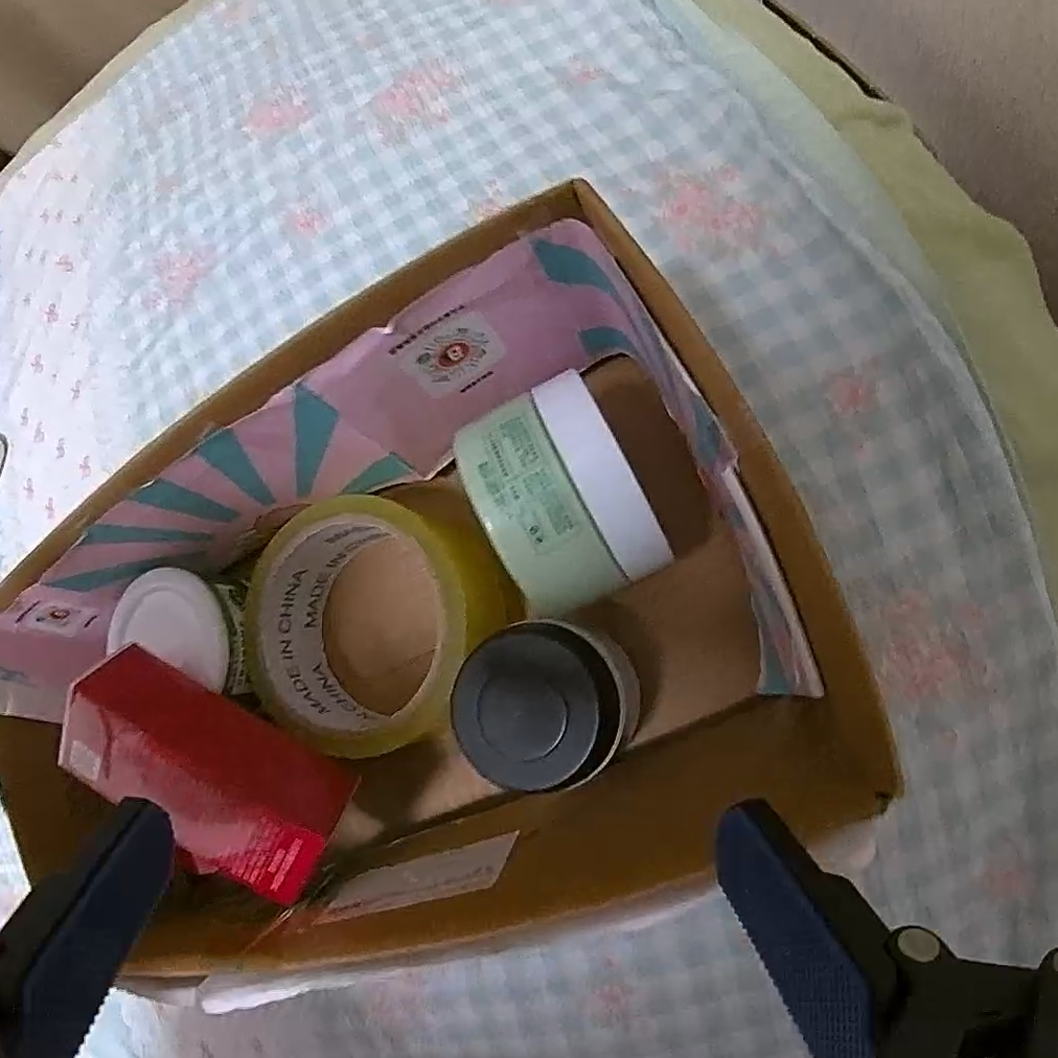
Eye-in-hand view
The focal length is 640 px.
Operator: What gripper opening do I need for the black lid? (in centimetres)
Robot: 5.0 centimeters
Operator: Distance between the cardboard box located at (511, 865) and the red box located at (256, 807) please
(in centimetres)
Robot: 8.1 centimeters
